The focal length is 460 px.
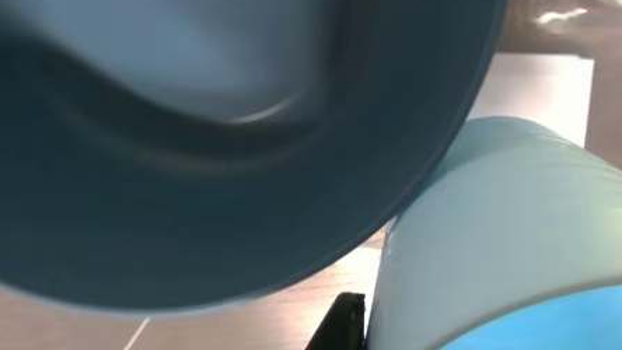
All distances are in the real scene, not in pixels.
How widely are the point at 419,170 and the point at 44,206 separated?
0.339 ft

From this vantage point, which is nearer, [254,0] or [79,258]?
[79,258]

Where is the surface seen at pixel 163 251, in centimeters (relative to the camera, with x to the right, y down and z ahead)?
(-3.9, 2.0, 12.8)

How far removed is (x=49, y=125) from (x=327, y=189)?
0.093 m

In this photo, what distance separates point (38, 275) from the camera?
11.7 cm

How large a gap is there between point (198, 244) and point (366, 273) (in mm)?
96

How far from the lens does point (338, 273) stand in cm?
20.7

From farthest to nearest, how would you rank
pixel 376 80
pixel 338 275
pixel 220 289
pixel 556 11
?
pixel 338 275, pixel 556 11, pixel 376 80, pixel 220 289

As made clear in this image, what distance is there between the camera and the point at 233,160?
0.522 ft

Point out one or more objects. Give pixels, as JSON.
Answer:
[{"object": "light blue bowl", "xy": [569, 294]}]

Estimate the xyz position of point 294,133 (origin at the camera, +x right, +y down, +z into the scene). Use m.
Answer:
(-0.005, -0.014, 0.159)

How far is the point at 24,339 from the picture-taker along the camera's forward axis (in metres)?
0.246

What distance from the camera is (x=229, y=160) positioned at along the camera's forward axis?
0.159 meters

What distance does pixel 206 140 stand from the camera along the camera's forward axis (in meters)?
0.164

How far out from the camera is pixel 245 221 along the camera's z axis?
0.441 feet

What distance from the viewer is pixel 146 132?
0.164 meters

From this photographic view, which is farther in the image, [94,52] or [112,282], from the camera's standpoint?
[94,52]

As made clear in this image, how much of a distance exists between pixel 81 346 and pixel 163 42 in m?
0.164
